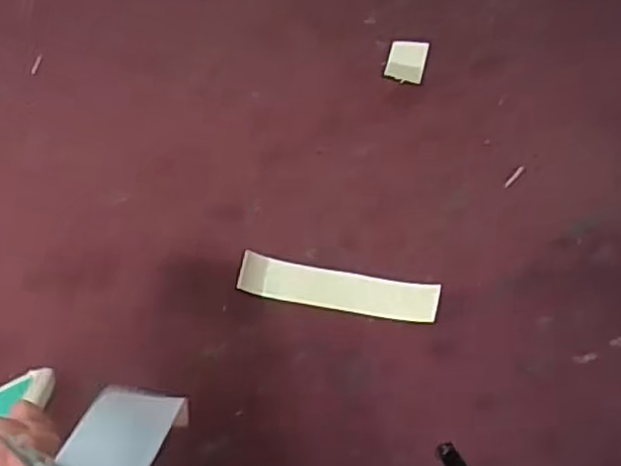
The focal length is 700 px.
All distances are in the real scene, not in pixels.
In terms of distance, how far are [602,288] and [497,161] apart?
10.7 centimetres

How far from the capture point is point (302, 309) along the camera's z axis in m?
0.43

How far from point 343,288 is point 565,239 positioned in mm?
145

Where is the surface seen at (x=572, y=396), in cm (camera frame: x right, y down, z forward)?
(14.7, 9.2, 39.4)

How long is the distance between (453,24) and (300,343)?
27.2cm

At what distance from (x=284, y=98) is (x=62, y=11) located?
0.20 metres

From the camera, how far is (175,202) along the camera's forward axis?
469 millimetres

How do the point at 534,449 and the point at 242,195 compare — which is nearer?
the point at 534,449

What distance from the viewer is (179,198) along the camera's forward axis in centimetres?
47.0

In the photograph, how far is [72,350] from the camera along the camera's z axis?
0.42 meters

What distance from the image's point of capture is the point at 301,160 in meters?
0.48

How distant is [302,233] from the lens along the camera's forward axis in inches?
17.88

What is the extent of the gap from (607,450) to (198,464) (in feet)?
0.73

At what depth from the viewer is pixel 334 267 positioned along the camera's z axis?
0.44m

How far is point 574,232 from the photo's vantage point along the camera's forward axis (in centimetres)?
44.9

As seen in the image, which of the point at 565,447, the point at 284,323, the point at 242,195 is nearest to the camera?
the point at 565,447

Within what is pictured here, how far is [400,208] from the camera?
462 mm

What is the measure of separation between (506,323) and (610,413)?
7.4cm

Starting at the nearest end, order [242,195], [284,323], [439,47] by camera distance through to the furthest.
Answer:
[284,323], [242,195], [439,47]

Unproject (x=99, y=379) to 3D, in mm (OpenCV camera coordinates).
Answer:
(-124, 86, 410)

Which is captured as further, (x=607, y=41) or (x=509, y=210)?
(x=607, y=41)

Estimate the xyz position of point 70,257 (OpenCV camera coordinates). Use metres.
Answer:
(-0.155, 0.016, 0.449)

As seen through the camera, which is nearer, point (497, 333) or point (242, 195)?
point (497, 333)
